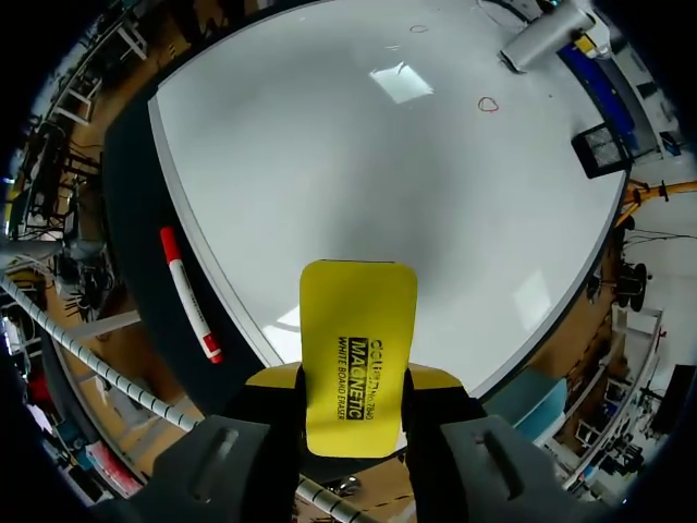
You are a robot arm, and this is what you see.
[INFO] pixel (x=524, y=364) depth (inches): 8
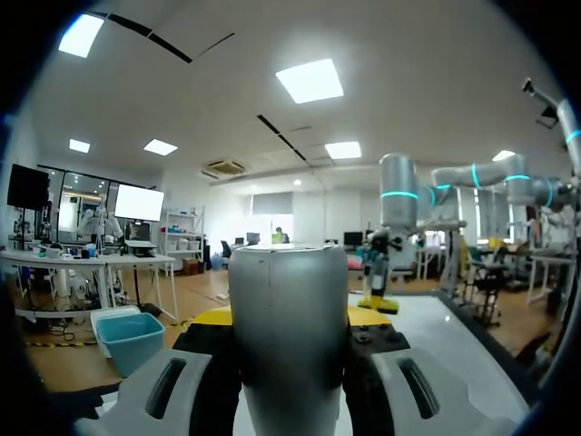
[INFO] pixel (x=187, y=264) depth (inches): 153
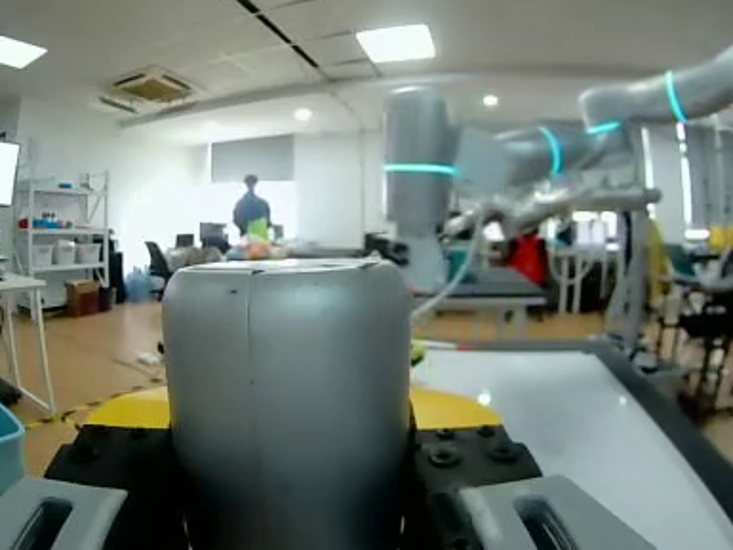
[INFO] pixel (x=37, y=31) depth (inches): 76
